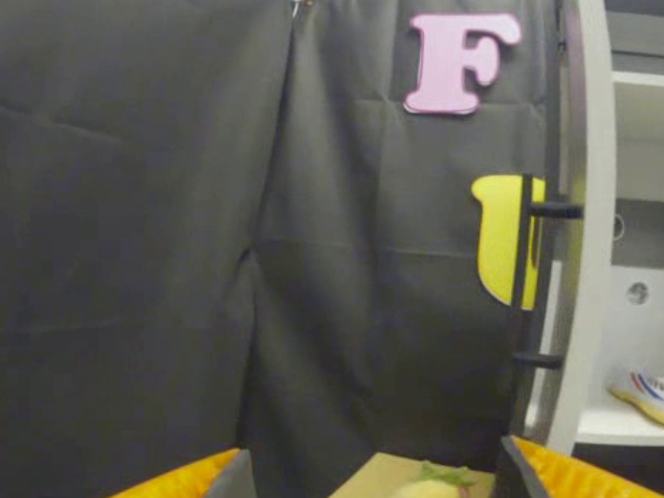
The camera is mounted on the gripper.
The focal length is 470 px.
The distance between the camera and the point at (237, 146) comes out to 1057 mm.
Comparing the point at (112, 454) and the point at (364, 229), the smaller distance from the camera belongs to the point at (112, 454).
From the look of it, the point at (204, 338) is 986 mm from the camera.
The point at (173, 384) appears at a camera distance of 910 mm.
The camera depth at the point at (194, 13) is 877 mm.
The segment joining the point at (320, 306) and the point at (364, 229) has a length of 238 mm.
